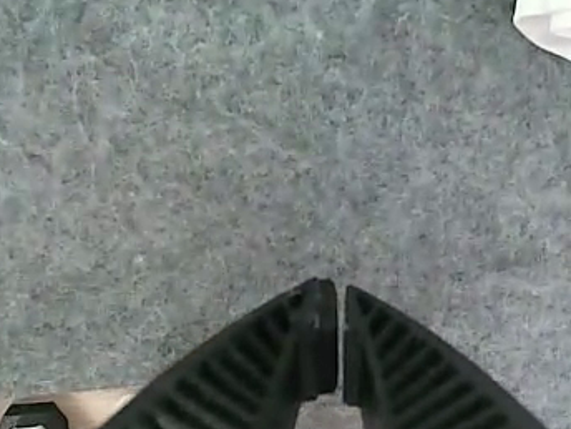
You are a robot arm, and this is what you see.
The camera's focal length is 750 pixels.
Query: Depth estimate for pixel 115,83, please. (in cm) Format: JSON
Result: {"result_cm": 23.0}
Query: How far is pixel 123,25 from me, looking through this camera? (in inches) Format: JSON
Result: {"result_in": 8.9}
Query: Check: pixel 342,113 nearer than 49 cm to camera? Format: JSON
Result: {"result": true}
